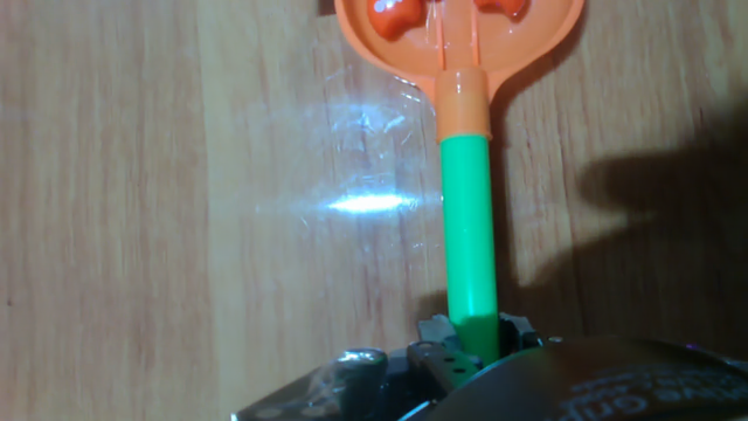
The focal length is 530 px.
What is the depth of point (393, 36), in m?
0.21
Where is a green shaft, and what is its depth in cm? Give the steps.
Position in the image: (465, 167)
Edges: (446, 251), (493, 248)
Size in pixels = √((493 - 446)² + (251 - 248)²) = 47 px
Physical size ≈ 1.6 cm
Distance = focal length · physical size / size in pixels = 530 · 1.6 / 47 = 18.0 cm
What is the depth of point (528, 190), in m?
0.25
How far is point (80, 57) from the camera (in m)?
0.29
